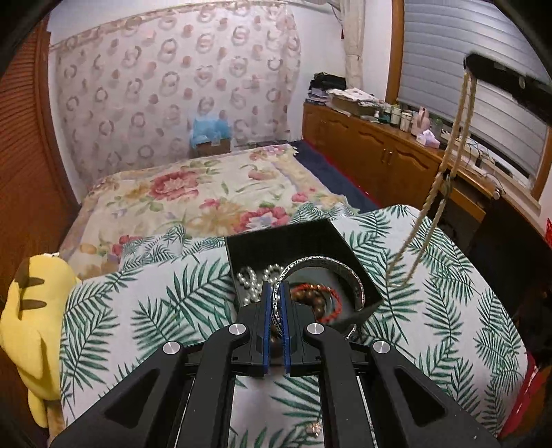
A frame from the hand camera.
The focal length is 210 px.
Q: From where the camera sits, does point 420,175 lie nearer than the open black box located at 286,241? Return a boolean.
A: false
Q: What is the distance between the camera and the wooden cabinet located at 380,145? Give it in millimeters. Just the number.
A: 1286
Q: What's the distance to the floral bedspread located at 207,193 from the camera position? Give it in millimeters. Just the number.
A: 921
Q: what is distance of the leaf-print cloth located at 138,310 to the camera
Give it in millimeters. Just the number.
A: 210
